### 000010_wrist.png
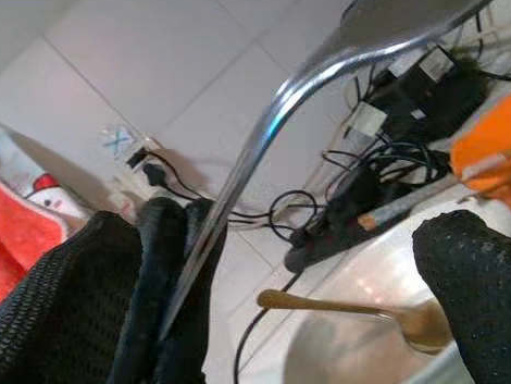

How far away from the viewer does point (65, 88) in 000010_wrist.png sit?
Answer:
80 centimeters
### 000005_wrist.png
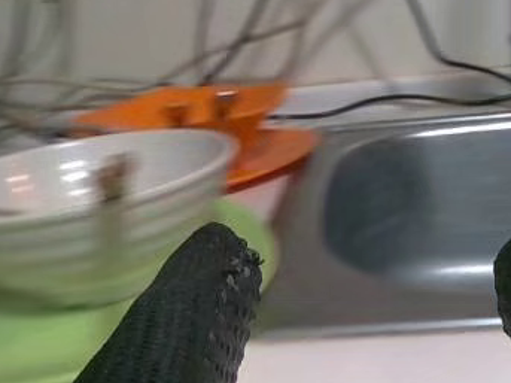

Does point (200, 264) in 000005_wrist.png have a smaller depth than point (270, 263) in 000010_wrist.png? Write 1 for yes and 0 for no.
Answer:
1
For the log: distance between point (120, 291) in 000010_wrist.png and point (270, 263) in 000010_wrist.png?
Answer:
77 centimeters
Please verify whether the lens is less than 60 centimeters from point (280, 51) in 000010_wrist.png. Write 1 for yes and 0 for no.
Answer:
0
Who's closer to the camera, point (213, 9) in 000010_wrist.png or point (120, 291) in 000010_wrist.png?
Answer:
point (120, 291) in 000010_wrist.png
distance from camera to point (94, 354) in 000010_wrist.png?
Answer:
7 centimeters
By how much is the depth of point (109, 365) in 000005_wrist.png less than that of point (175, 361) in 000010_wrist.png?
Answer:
4 centimeters
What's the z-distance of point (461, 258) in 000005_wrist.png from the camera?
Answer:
64 centimeters
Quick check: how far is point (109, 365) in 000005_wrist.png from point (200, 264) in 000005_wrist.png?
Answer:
2 centimeters
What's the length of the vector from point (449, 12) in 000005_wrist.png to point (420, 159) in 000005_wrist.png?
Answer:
19 centimeters
